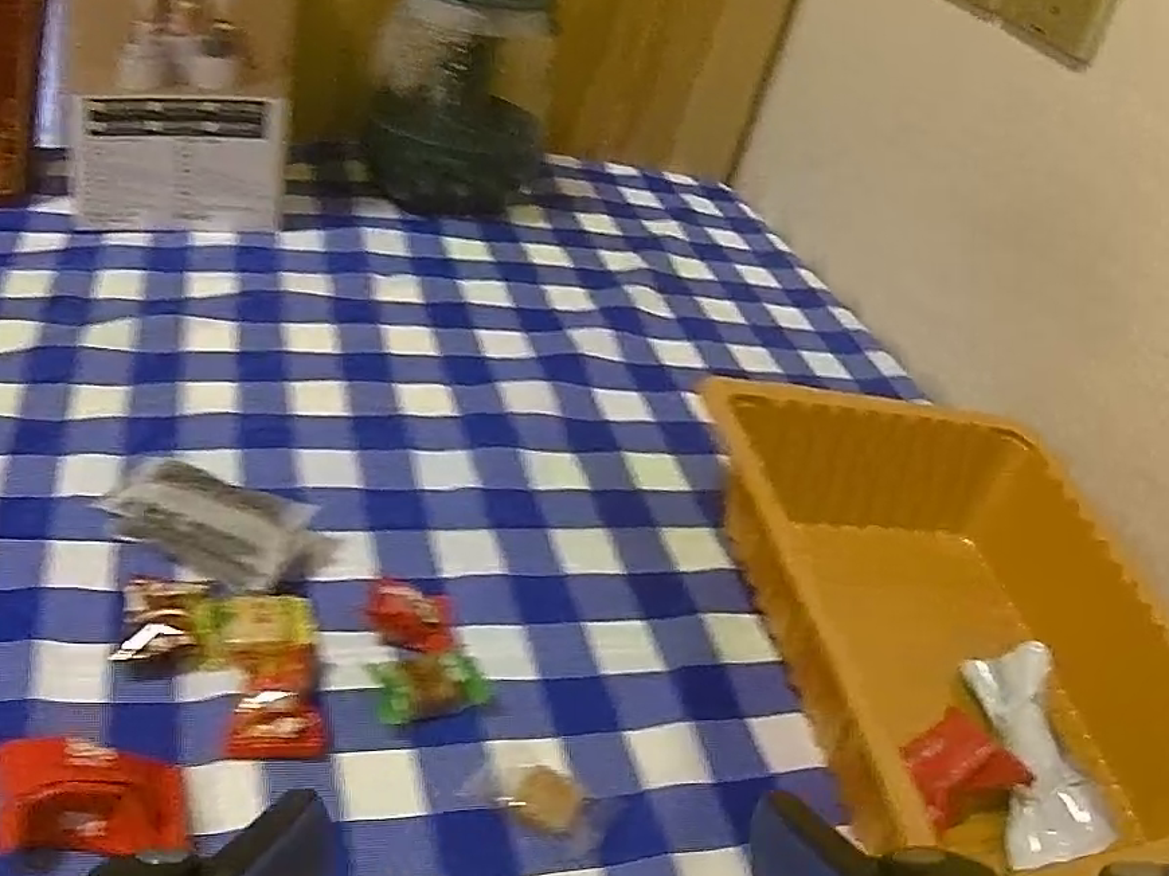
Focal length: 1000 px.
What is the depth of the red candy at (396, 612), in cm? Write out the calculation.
Real size ≈ 3.7 cm
Opposite edges: (365, 602), (452, 631)
Size in pixels = √((452 − 365)² + (631 − 602)²) = 92 px
Depth = focal length × real size / size in pixels = 1000 × 3.7 / 92 = 40.2 cm
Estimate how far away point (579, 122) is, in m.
0.77
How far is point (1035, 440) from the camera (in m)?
0.51
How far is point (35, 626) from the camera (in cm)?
35.5
